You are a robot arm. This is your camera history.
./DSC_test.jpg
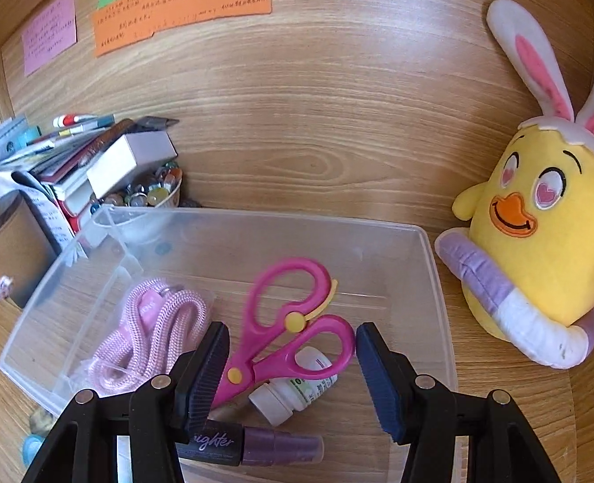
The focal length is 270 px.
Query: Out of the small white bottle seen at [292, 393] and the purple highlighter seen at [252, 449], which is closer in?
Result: purple highlighter
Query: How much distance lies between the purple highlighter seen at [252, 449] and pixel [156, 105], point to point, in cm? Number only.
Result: 31.2
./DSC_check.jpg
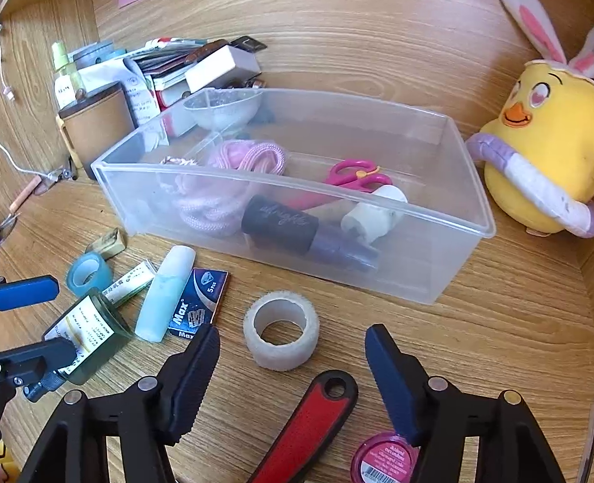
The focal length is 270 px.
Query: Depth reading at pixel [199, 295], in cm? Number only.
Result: 16.2
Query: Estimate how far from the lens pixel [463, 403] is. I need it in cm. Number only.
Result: 5.9
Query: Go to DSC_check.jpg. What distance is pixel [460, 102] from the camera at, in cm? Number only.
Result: 26.3
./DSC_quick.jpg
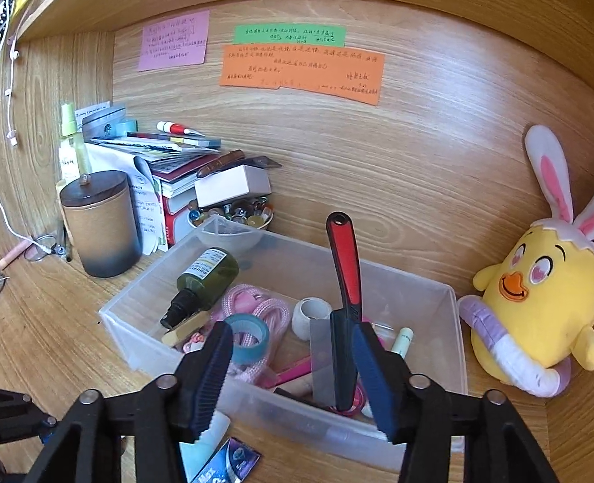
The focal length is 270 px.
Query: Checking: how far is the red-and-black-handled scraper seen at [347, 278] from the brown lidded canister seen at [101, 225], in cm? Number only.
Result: 26.3
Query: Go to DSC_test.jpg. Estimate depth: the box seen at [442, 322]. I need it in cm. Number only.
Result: 11.7
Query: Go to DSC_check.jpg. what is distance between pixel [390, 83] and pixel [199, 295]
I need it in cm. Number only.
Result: 31.7
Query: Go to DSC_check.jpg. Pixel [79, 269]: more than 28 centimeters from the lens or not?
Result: No
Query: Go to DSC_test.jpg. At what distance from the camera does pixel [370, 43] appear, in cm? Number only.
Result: 17.6
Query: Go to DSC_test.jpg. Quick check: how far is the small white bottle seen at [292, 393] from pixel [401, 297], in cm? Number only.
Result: 10.6
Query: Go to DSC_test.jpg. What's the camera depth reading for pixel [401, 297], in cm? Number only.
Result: 18.8
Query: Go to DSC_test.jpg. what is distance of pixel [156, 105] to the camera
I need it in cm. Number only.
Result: 23.9
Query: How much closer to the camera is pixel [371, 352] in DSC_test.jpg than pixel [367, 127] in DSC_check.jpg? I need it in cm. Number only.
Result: 14.8
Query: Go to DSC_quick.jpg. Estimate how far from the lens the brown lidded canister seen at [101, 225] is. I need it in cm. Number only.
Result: 24.6
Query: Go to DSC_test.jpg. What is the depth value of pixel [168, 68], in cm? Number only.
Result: 21.2
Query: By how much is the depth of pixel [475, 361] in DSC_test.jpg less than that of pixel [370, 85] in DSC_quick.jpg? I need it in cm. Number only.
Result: 9.8
